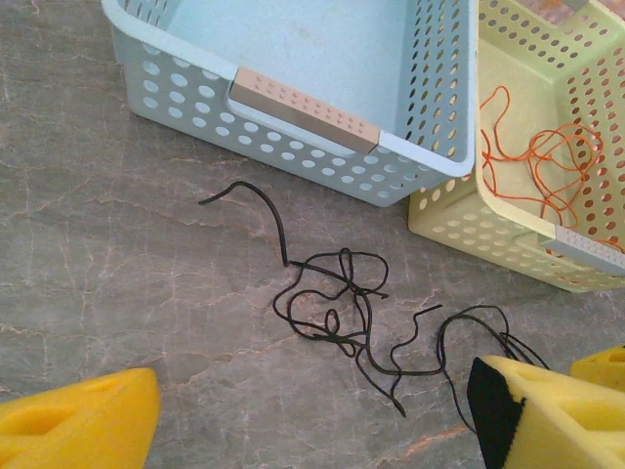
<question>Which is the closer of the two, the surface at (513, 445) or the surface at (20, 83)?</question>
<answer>The surface at (513, 445)</answer>
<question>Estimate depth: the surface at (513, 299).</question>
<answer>32.2cm</answer>
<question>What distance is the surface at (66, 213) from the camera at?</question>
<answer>21.0cm</answer>
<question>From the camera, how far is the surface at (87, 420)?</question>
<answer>6.7cm</answer>
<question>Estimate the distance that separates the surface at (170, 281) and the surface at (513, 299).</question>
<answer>27.3cm</answer>
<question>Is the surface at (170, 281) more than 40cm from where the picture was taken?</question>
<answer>No</answer>
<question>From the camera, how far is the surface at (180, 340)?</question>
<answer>21.2cm</answer>
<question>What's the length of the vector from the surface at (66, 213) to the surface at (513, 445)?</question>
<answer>22.6cm</answer>
